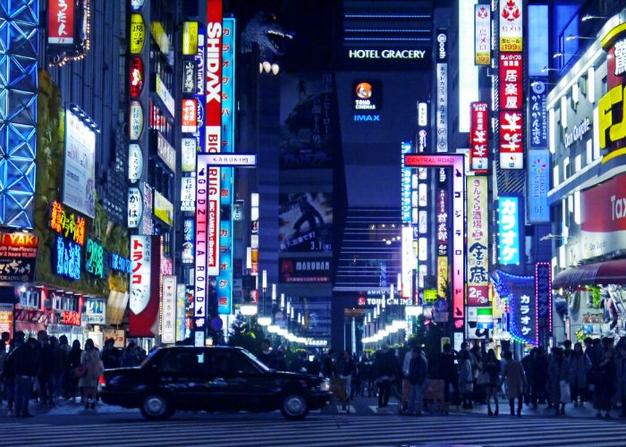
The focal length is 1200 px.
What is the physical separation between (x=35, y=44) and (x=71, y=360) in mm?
9029

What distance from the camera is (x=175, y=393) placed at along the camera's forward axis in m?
23.8

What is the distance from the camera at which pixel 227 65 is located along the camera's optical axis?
230 ft

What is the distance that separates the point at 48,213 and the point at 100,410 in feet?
31.0

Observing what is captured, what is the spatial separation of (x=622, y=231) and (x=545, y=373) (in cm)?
478

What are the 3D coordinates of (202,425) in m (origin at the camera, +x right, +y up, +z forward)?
(-2.02, -3.69, 22.02)

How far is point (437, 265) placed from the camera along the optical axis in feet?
256

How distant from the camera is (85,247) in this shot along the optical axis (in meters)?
42.6

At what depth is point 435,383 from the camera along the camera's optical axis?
92.1ft

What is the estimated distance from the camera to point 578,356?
99.8 ft

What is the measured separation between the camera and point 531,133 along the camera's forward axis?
44.7 metres

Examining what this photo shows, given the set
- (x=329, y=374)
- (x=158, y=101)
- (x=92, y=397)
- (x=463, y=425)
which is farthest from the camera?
(x=158, y=101)

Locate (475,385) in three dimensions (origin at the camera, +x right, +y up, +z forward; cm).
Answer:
(459, -459, 3403)

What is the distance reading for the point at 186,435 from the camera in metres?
19.0

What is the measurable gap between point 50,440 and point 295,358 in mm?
22690

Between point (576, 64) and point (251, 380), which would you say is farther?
point (576, 64)

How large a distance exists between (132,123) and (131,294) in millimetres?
7689

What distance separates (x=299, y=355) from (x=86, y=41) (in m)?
14.6

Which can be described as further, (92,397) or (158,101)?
(158,101)

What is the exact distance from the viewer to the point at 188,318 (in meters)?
67.9

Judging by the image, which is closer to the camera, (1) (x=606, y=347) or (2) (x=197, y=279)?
(1) (x=606, y=347)

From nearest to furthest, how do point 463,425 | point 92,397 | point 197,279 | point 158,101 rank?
point 463,425 < point 92,397 < point 197,279 < point 158,101

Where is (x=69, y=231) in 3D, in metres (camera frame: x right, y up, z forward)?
(-7.95, -0.25, 39.25)
